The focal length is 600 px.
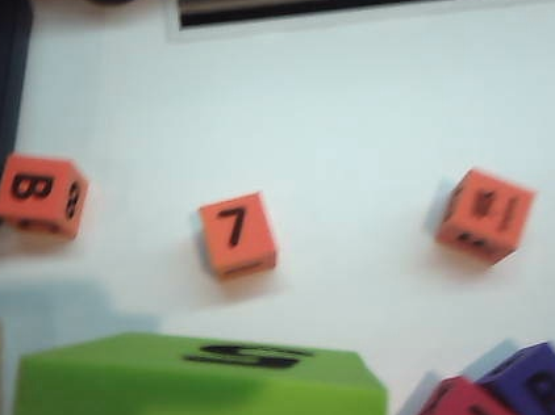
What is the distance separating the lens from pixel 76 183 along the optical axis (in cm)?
48.7

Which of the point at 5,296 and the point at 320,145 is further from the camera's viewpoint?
the point at 320,145

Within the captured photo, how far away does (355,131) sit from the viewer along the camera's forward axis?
53.7 centimetres

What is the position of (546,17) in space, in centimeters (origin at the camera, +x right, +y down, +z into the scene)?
(26.0, -18.4, 58.2)

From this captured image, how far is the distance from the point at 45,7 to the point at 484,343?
1.660 ft

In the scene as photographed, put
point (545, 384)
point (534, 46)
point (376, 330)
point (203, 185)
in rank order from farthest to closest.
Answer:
point (534, 46) → point (203, 185) → point (376, 330) → point (545, 384)

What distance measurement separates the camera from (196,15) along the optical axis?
580 mm

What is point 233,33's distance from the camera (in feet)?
1.879

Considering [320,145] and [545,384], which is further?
[320,145]

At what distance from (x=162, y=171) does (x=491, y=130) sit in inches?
11.62

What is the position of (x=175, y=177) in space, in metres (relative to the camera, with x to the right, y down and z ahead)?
(-0.089, -0.026, 0.521)

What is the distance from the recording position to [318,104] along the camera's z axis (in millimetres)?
547

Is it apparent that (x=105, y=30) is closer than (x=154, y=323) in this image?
No

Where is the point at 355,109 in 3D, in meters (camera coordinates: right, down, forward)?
(0.072, -0.090, 0.545)

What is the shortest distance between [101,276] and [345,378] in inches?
17.15

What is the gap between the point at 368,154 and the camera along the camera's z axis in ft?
1.738

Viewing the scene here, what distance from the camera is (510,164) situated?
1.729ft

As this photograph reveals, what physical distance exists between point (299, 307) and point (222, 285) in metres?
0.065

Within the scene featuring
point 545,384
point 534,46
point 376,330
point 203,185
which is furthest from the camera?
point 534,46

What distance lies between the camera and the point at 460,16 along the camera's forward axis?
0.582 m

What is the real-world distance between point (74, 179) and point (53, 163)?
0.067ft

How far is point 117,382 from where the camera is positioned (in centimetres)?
7.6
